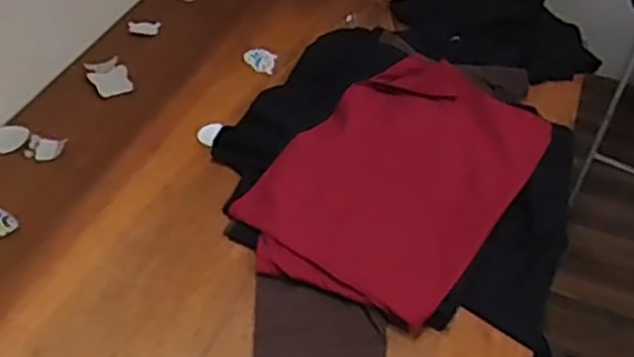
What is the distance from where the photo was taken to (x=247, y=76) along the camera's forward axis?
1.35 m

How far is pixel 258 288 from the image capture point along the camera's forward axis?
1.01m

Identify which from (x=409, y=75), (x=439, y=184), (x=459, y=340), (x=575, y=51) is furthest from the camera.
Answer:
(x=575, y=51)

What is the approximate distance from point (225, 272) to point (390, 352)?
0.846ft

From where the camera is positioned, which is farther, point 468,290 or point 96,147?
point 96,147

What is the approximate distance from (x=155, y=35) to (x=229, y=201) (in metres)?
0.47

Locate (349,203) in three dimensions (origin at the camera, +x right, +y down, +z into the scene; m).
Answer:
(0.047, 0.037, 1.043)

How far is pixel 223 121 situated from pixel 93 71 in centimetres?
26.4

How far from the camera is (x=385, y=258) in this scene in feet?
3.29

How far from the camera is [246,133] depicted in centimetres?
116.3

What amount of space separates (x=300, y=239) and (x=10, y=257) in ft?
1.32

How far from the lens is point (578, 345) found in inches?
75.48

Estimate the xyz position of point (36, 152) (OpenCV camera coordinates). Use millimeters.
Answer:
(-446, -42, 1161)

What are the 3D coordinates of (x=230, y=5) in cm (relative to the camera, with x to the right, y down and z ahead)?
(-18.1, -36.4, 153.4)

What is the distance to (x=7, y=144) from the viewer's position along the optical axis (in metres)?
1.17

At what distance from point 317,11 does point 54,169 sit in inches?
25.55

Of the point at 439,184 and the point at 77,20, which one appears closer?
the point at 439,184

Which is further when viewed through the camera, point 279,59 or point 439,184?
point 279,59

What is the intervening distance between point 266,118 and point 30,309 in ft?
1.47

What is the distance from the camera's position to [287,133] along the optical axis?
3.719ft

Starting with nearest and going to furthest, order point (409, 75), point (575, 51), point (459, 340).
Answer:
point (459, 340) < point (409, 75) < point (575, 51)

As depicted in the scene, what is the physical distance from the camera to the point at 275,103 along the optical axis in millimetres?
1155

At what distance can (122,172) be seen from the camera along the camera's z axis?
1.15 meters
